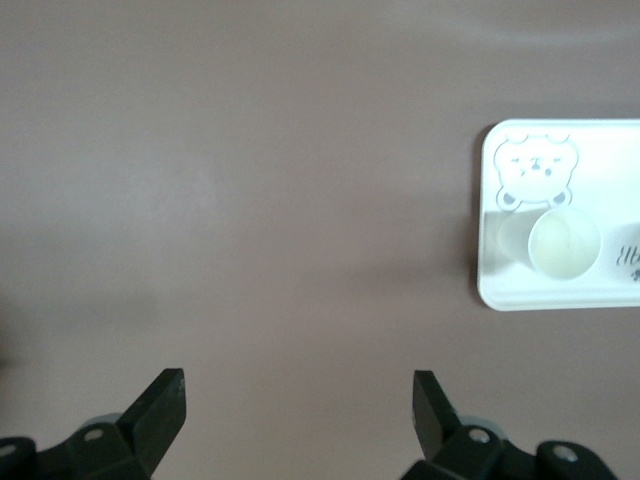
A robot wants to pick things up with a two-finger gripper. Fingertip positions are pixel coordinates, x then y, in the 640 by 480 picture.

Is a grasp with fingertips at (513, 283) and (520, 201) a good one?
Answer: No

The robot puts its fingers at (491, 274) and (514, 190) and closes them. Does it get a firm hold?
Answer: No

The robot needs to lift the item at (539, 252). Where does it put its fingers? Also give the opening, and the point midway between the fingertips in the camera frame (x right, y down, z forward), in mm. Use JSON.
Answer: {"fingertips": [[531, 279], [549, 198]], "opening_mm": 90, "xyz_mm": [238, -5, 422]}

